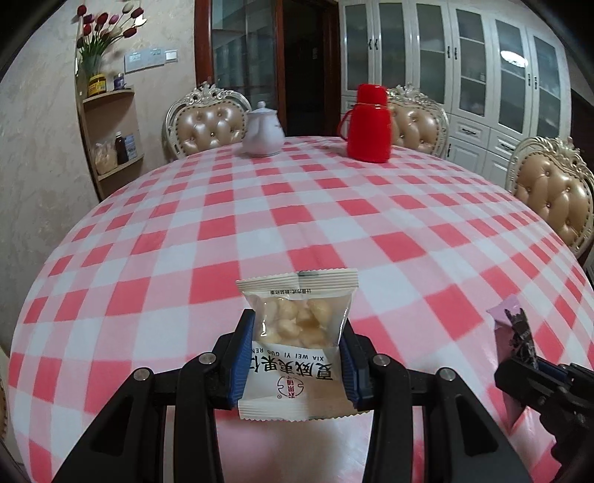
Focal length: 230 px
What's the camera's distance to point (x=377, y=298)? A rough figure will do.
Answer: 20 cm, roughly.
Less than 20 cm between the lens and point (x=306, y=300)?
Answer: yes
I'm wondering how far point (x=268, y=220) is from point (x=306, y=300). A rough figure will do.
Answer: Best guess: 22 cm.
